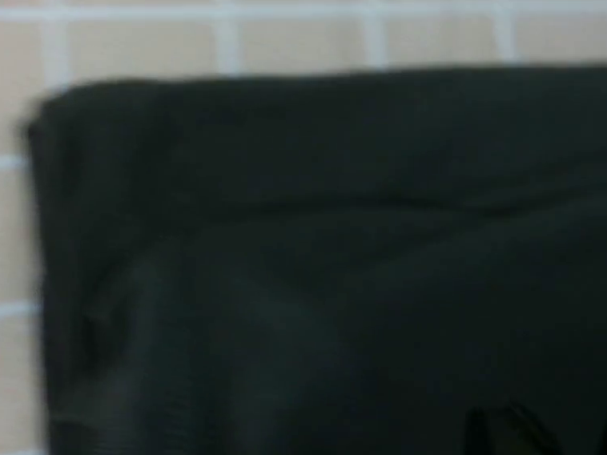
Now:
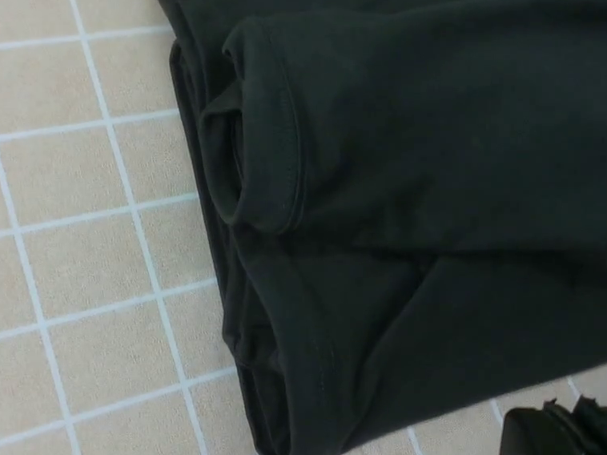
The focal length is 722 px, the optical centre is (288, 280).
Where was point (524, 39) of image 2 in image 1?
out of view
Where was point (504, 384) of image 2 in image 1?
out of view
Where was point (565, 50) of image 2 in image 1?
out of view
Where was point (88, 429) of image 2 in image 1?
out of view
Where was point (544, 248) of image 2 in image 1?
out of view
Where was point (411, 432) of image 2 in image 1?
out of view
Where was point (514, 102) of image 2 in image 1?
out of view
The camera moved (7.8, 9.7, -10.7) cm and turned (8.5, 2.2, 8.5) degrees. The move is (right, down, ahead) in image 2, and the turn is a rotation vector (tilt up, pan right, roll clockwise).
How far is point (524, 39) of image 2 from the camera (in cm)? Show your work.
Same point in image 1: out of view, so can't triangulate
Depth by eye ≈ 37.6 cm
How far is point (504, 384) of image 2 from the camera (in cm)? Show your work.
Same point in image 1: out of view, so can't triangulate
Depth by eye ≈ 35.3 cm
